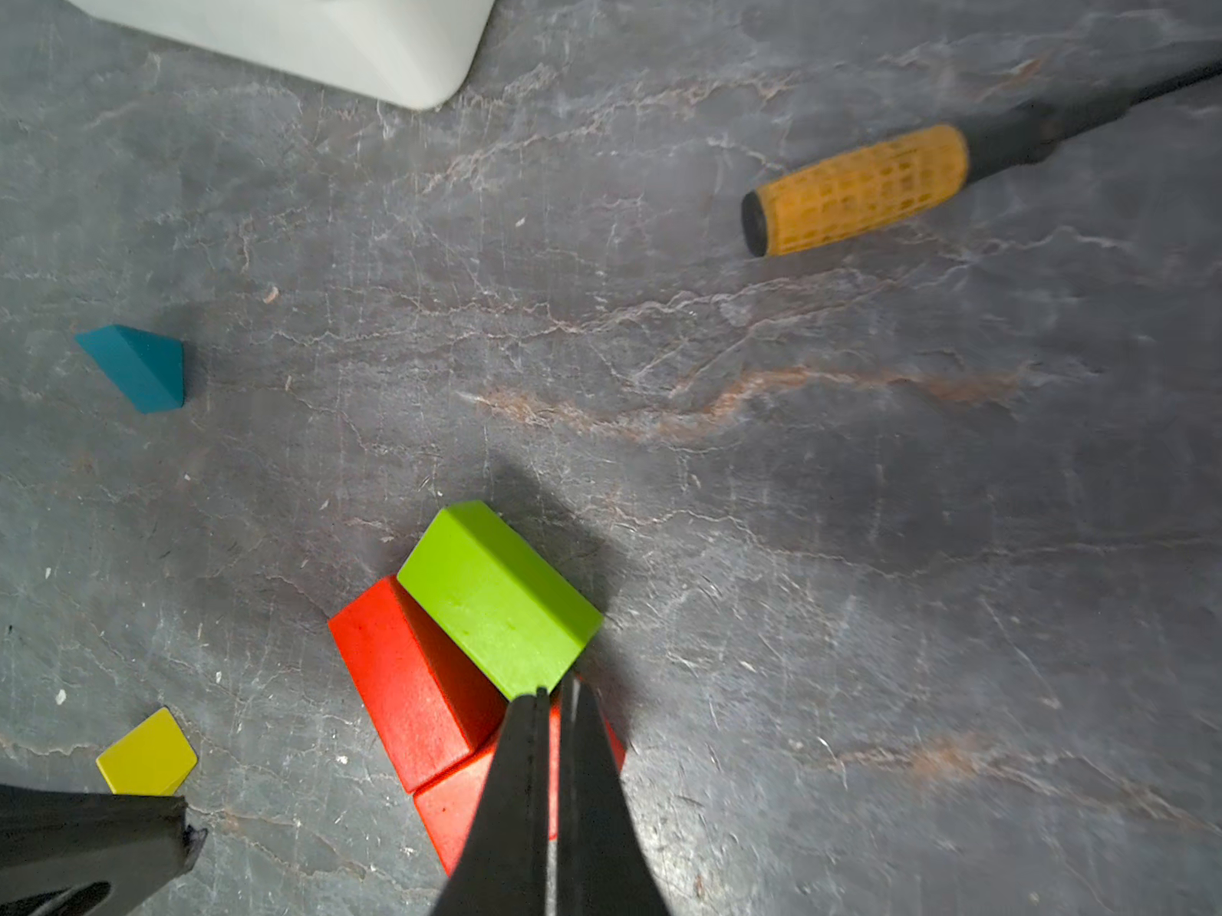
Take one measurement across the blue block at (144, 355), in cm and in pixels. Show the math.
Actual size ≈ 3.3 cm
Opposite edges: (114, 383), (166, 336)
Apparent size = √((166 - 114)² + (383 - 336)²) = 70 px
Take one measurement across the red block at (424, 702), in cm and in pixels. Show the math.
Actual size ≈ 6.0 cm
Opposite edges: (350, 604), (465, 757)
Apparent size = √((465 - 350)² + (757 - 604)²) = 191 px
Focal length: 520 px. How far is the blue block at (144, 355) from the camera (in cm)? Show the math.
Distance = focal length · actual size / apparent size = 520 · 3.3 / 70 = 24.5 cm
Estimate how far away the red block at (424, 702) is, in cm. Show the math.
Distance = focal length · actual size / apparent size = 520 · 6.0 / 191 = 16.3 cm
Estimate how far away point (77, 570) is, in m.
0.265
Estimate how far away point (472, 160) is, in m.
0.207
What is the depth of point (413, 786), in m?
0.166
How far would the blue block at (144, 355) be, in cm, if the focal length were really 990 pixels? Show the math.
Distance = focal length · actual size / apparent size = 990 · 3.3 / 70 = 46.7 cm
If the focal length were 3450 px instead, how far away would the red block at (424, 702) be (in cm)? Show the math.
Distance = focal length · actual size / apparent size = 3450 · 6.0 / 191 = 108.4 cm
